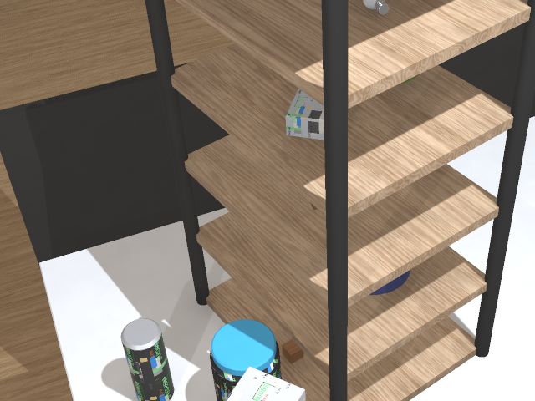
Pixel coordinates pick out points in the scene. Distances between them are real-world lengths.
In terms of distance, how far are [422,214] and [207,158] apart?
296 millimetres

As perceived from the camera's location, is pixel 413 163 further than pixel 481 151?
No

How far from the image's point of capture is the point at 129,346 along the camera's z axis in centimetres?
110.2

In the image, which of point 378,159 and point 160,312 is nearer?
point 378,159

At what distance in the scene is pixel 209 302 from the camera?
1.312 meters

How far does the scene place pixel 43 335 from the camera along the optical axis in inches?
86.54

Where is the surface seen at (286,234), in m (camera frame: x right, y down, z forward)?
(0.022, 0.040, 1.020)

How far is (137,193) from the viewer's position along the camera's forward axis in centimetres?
160.7

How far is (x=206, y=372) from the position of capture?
1.227 metres

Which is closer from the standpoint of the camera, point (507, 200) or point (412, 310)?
point (507, 200)

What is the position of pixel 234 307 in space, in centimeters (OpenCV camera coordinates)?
(-5.0, 16.1, 129.7)

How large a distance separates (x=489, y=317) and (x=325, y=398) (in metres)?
0.247

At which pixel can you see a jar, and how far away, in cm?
[242,352], 106.3 cm

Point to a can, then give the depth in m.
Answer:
(147, 360), 1.115 m

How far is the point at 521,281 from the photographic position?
1.321 m

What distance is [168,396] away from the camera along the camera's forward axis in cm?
118.2

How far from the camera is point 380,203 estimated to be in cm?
105.1

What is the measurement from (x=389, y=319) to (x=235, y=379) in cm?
21.0

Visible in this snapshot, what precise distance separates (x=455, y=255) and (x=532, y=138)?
516 mm
